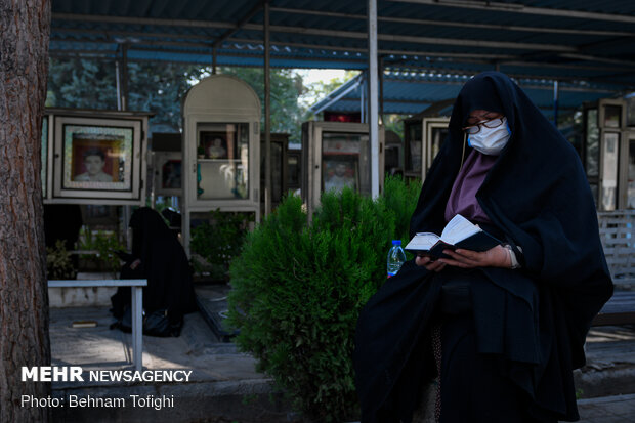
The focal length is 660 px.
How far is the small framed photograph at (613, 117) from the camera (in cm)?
1037.5
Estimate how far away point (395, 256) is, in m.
3.742
